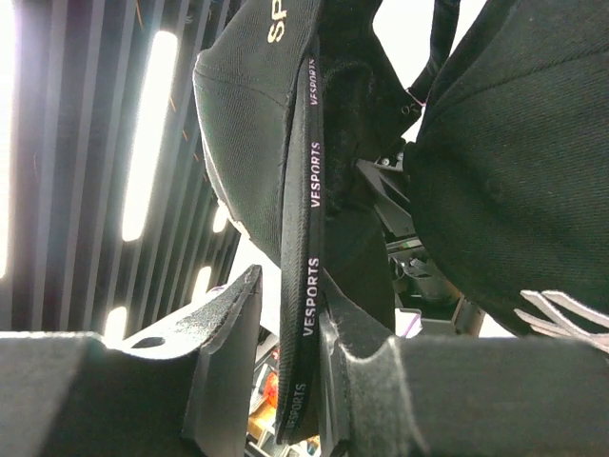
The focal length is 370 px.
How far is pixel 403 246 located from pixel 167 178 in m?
2.261

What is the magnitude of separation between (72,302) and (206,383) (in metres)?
2.518

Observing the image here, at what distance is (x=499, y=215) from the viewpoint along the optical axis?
0.400 ft

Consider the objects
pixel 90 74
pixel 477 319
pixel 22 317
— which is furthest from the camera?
pixel 22 317

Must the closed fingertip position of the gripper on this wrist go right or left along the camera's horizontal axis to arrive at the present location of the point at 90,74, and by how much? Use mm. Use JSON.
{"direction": "left", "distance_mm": 908}

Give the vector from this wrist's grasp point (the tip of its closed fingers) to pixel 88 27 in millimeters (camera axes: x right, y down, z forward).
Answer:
(-872, -838, 1356)

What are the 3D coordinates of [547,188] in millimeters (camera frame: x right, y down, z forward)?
(70, -11, 104)

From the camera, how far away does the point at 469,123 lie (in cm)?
12.3

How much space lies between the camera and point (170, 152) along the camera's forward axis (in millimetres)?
2268

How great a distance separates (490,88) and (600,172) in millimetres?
41

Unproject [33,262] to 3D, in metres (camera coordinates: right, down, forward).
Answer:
(-1.312, 0.176, 1.793)

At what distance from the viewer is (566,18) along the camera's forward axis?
9.9 cm

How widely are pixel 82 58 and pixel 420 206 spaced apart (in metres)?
1.849

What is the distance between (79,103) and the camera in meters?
1.627

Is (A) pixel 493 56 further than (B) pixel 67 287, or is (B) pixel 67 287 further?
(B) pixel 67 287

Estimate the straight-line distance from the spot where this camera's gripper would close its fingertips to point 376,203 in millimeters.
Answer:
163

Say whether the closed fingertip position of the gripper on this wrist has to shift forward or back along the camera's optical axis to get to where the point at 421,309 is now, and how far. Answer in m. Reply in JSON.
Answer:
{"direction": "forward", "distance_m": 0.267}

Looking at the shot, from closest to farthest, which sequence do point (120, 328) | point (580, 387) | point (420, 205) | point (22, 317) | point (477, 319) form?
1. point (580, 387)
2. point (420, 205)
3. point (477, 319)
4. point (22, 317)
5. point (120, 328)

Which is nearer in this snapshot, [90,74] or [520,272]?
[520,272]

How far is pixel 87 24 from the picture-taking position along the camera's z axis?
59.09 inches

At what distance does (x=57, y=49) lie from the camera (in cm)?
143.6

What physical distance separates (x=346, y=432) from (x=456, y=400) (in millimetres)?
44

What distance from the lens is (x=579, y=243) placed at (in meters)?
0.101

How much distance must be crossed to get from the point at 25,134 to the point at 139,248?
3.208ft

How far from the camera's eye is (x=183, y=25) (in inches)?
75.75

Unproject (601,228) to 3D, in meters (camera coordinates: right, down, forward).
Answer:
(0.078, 0.001, 0.095)

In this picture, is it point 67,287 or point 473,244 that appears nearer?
point 473,244
